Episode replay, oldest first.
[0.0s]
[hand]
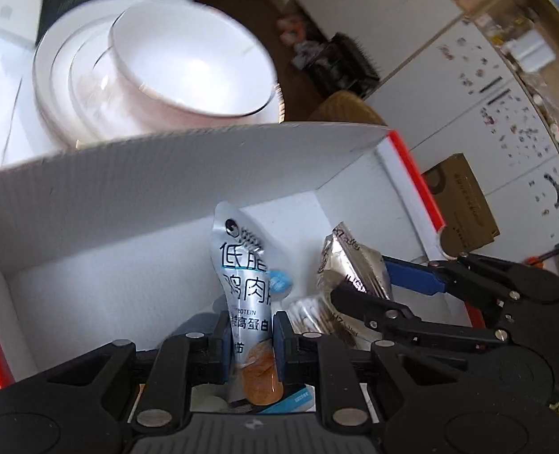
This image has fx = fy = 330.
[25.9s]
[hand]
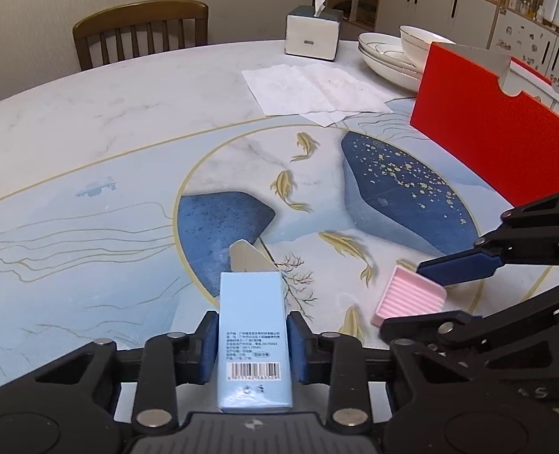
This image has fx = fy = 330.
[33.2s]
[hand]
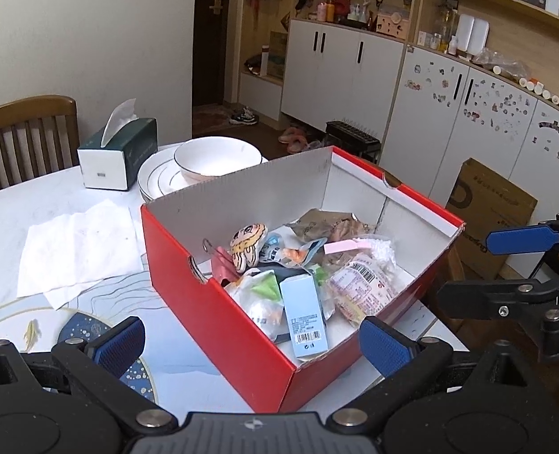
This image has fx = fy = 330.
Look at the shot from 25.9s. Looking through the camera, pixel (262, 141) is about 30.9 cm away.
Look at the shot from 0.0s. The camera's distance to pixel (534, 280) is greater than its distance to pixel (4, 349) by 9.8 cm.
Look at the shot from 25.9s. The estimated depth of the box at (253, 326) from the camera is 14.1 cm.
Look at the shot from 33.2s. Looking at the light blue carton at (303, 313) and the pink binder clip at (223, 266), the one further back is the pink binder clip.
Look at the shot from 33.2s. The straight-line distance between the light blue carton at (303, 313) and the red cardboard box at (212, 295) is 9.4 cm.
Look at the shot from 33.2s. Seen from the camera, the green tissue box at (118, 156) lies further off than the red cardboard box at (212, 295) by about 22.3 cm.
